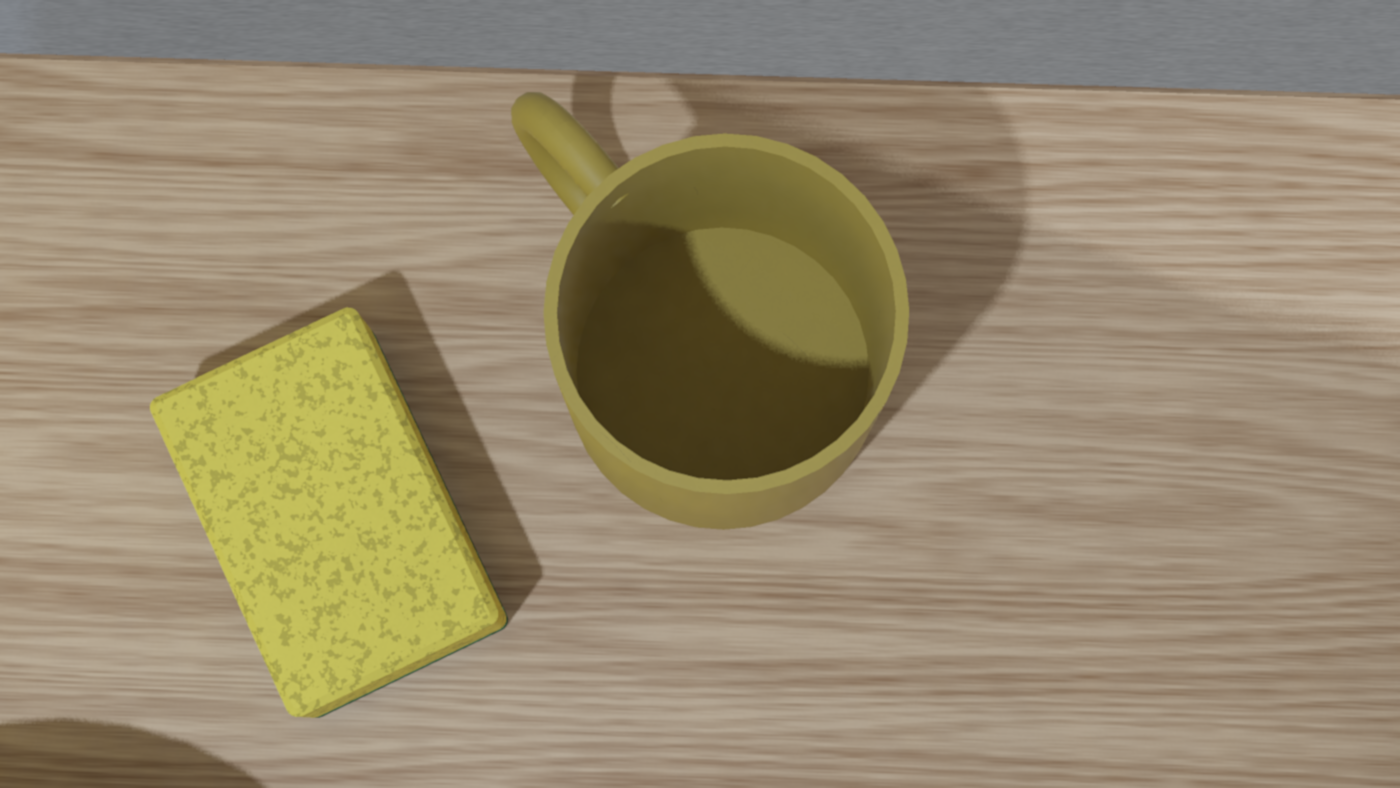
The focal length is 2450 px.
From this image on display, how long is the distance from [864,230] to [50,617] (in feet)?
0.778

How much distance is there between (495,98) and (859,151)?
9.8 cm

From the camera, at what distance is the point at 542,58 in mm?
1288

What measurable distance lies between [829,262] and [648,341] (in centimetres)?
5.2

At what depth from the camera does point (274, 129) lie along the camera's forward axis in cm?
65.0

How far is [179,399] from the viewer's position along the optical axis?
605 mm

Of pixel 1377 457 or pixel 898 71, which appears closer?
pixel 1377 457

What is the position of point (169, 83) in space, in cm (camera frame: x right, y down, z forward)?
(-14.1, -8.3, 65.2)

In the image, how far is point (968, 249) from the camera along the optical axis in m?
0.646

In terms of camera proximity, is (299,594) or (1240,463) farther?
(1240,463)

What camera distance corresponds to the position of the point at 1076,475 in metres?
0.637

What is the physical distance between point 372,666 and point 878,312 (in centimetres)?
15.0

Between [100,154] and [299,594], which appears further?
[100,154]

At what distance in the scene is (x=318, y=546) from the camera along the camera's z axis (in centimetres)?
60.0

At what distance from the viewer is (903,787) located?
626 millimetres

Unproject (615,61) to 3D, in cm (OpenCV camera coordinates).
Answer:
(-4.5, -17.5, 128.8)

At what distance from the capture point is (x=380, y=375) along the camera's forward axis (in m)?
0.606

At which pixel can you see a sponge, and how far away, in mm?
[328,515], 601 mm
